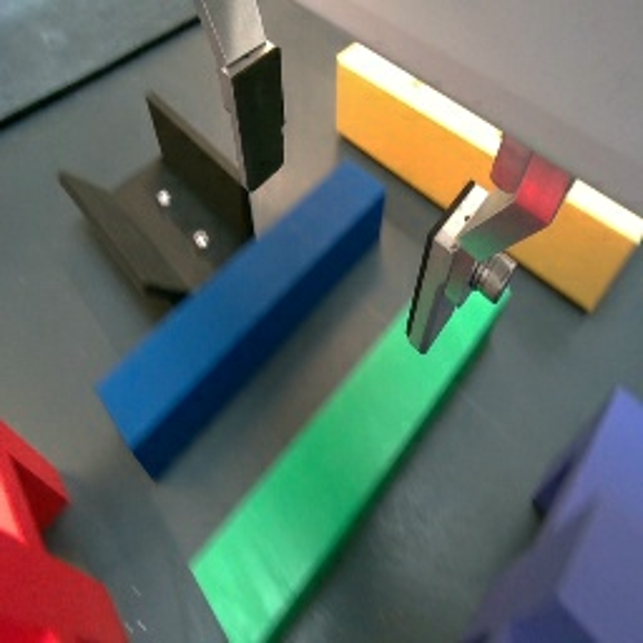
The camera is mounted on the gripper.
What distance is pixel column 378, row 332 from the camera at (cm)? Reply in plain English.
In camera coordinates, pixel column 378, row 332 has a depth of 26.0 cm.

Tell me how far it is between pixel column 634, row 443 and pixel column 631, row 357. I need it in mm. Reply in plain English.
distance from pixel column 634, row 443 to pixel column 631, row 357 is roughly 123 mm

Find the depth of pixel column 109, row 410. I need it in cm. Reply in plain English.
Pixel column 109, row 410 appears at a camera distance of 19.7 cm.

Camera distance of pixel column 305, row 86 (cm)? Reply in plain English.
From the lens, pixel column 305, row 86 is about 39.7 cm away.

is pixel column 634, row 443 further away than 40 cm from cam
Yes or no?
No.

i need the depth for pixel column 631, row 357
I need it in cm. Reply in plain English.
Pixel column 631, row 357 is at a depth of 24.7 cm.

